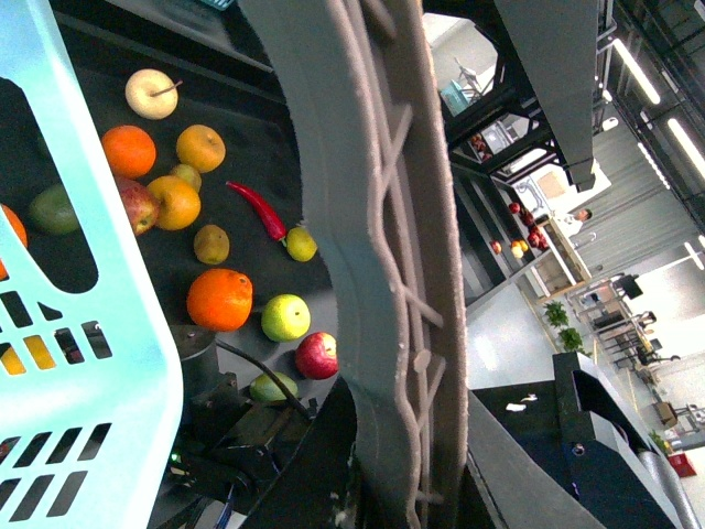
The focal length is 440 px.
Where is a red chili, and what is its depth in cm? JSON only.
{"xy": [272, 223], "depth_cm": 86.3}
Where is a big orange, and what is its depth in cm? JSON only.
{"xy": [218, 300], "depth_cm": 61.3}
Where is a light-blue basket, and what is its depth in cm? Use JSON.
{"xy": [111, 407], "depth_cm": 22.6}
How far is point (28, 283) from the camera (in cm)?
22.7
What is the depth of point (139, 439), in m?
0.209
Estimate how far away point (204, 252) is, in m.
0.687
